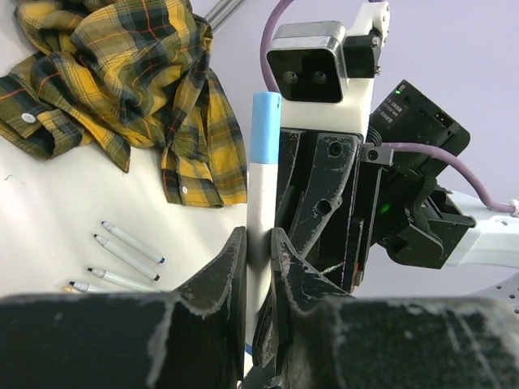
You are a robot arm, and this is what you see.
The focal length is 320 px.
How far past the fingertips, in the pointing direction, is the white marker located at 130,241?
10.9 centimeters
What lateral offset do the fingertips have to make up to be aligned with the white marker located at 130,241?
14.9 centimeters to the left
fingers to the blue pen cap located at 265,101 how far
6.0 centimeters
